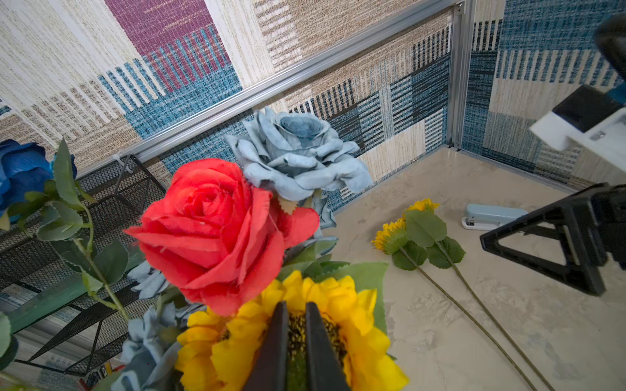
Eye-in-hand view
> Which direction, left or right, must x grow across the image so that the sunflower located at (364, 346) gets a larger x than the red rose located at (216, 234)?
A: right
B: left
A
> Turn this picture upside down. Is the sunflower then on the left or right of the red rose located at (216, 234)?
A: right
B: left
B
> With y measured upward from the image's bottom edge, which of the grey-blue rose located at (292, 153) or the sunflower comes first when sorting by y ascending?
A: the sunflower
B: the grey-blue rose
A
